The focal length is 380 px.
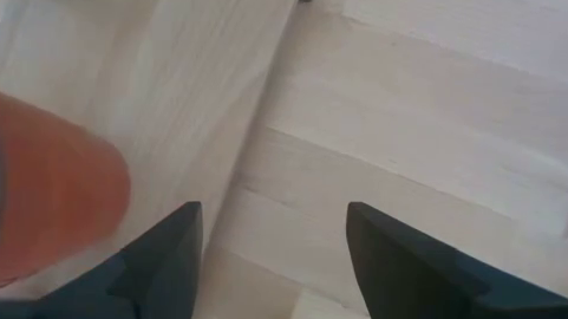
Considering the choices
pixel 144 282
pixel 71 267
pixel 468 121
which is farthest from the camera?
pixel 468 121

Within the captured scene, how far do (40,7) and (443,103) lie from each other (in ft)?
0.959

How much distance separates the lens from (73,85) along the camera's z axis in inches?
9.83

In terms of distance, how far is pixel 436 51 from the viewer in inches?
10.84

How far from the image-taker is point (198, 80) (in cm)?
24.4

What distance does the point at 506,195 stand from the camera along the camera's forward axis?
0.261m

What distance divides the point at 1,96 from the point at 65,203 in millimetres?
53

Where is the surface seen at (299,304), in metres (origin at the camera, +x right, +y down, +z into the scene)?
(0.010, 0.099, 0.262)

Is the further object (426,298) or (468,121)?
(468,121)

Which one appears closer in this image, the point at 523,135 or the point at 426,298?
the point at 426,298

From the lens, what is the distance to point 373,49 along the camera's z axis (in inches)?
10.97

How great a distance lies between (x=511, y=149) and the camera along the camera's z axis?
26.4cm

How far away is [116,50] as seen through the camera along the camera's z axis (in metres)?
0.250

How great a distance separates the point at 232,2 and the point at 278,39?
0.040 meters

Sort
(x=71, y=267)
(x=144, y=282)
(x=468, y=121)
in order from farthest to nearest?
(x=468, y=121) > (x=71, y=267) > (x=144, y=282)

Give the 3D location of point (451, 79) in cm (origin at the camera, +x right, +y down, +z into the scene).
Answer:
(11.4, -5.5, 27.2)

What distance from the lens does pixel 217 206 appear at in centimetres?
23.6

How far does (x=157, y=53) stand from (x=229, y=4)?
0.190ft

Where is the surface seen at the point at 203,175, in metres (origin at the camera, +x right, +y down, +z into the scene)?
(-0.051, 0.010, 0.238)

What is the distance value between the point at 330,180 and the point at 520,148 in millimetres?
124

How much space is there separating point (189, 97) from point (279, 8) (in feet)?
0.266

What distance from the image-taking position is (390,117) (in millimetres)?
272
